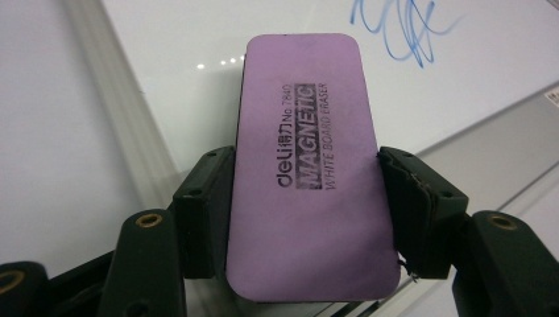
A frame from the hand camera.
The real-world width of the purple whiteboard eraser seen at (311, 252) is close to 0.047 m.
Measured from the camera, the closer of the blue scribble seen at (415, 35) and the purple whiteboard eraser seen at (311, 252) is the purple whiteboard eraser.
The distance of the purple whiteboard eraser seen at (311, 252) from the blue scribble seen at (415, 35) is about 0.209 m.
